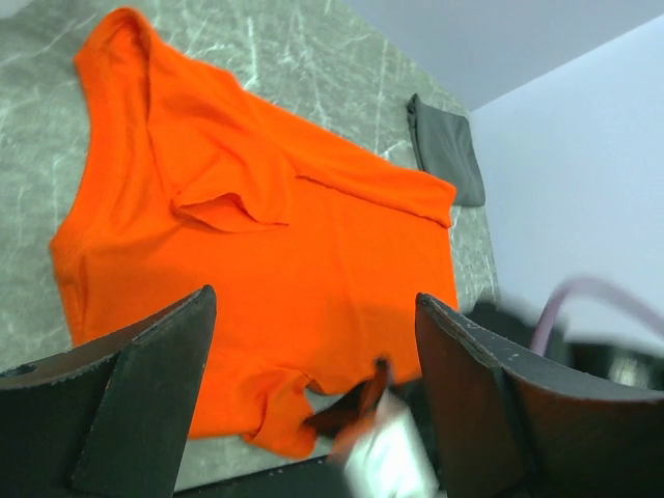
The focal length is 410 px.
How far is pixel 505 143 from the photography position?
37.58 inches

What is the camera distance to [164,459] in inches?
4.17

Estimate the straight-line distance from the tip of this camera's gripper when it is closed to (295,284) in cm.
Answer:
31.7

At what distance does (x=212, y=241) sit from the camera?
402 mm

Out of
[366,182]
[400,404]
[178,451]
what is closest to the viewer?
[178,451]

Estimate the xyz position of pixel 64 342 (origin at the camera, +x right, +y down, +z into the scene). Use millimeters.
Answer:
(-197, 68, 298)

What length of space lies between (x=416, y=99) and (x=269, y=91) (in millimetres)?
347

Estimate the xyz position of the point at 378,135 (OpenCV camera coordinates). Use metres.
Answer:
(0.079, -0.194, 0.676)

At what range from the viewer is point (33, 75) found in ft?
1.071

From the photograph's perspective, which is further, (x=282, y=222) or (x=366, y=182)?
(x=366, y=182)

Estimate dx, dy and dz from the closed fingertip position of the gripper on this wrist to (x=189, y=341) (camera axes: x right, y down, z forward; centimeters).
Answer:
(-3.7, 1.0, -2.7)

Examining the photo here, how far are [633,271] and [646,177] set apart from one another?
176 mm

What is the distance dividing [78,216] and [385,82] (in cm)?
58.8

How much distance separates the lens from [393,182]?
25.56 inches

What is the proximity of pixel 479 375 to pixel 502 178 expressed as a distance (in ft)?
3.140

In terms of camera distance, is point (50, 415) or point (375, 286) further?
point (375, 286)

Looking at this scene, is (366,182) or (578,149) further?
(578,149)

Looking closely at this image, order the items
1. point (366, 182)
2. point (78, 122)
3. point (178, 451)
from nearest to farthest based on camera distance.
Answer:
point (178, 451), point (78, 122), point (366, 182)

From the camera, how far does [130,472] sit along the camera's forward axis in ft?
0.290

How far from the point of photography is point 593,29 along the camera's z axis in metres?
0.800

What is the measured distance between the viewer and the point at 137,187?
35.4 cm

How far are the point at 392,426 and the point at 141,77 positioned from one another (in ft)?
1.238

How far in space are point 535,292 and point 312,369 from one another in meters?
0.608

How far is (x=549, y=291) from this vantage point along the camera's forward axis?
32.82 inches

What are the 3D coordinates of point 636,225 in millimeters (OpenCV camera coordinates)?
(568, -48, 745)

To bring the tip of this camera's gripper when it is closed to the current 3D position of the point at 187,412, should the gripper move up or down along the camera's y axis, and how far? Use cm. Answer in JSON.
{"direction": "down", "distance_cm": 3.1}

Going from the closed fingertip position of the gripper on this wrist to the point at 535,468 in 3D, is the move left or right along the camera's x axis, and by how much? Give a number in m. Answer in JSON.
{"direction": "right", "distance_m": 0.039}
